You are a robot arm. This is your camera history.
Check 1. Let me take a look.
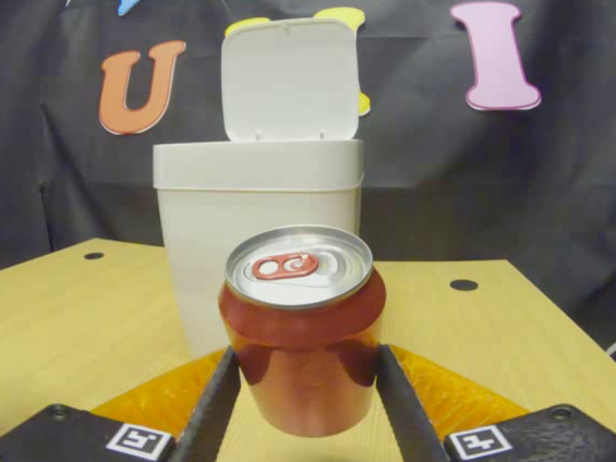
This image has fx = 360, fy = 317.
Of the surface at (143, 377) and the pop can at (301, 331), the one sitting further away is the surface at (143, 377).
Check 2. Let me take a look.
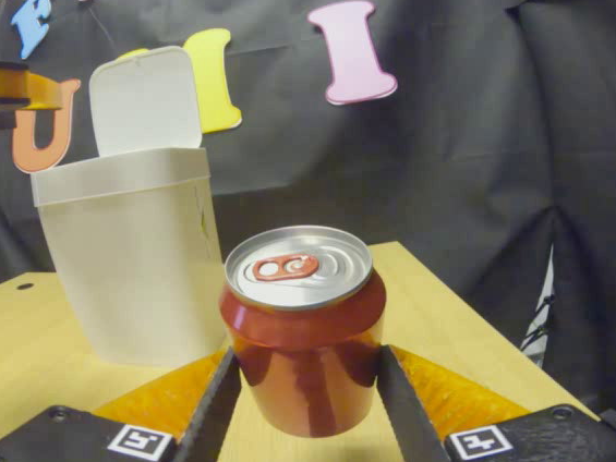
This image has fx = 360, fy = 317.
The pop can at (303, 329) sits 10.3 centimeters from the camera.
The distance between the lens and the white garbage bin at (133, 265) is 35.0 centimeters.
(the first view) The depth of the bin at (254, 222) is 29.5 centimeters.
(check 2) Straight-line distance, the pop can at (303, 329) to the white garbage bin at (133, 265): 31.2 centimeters.
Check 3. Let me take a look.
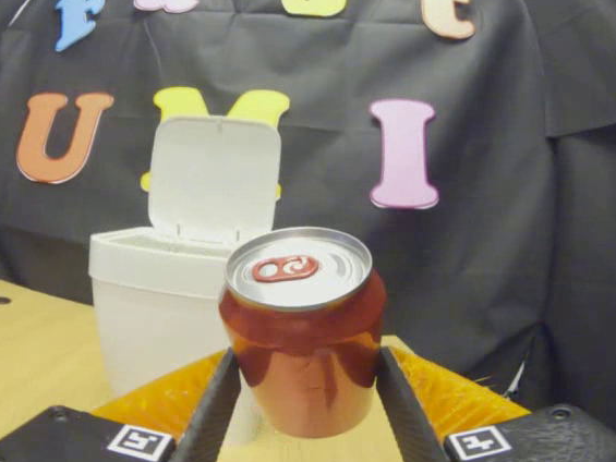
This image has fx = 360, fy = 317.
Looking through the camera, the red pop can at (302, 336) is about 10.3 centimeters away.
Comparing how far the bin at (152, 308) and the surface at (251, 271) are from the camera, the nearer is the surface at (251, 271).
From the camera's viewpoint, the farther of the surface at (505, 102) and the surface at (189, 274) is the surface at (505, 102).
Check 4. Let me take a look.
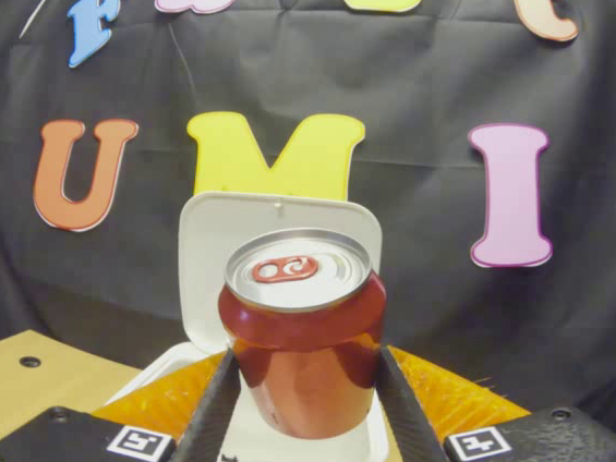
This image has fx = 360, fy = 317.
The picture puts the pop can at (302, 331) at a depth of 10.1 centimeters.
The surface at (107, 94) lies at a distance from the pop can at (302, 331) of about 86.2 centimeters.
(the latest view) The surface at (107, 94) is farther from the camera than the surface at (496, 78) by 11.7 centimeters.
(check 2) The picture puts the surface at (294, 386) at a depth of 11.6 centimeters.
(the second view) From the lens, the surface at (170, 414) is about 8.8 centimeters away.
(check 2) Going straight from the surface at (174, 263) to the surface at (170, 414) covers 29.3 centimeters.
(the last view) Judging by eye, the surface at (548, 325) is 57.9 centimeters from the camera.
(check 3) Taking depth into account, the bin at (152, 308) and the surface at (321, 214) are 54.2 centimeters apart.
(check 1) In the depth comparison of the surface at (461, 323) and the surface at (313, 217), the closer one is the surface at (313, 217).
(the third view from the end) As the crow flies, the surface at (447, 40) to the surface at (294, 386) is 86.7 centimeters.
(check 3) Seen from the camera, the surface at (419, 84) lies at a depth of 79.4 centimeters.
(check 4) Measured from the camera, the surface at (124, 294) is 68.2 centimeters away.
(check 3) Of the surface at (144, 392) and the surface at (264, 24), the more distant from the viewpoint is the surface at (264, 24).
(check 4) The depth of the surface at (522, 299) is 58.2 centimeters.
